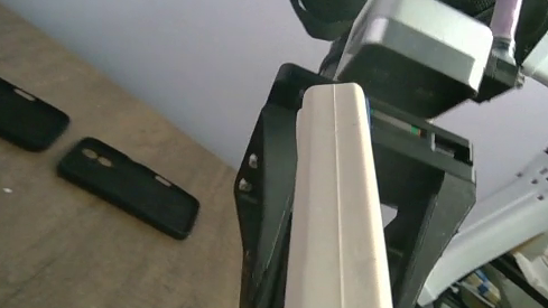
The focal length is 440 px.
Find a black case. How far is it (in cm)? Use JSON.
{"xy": [94, 167], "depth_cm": 47.4}
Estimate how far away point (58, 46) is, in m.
0.606
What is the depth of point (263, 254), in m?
0.167
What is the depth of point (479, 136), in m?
0.730
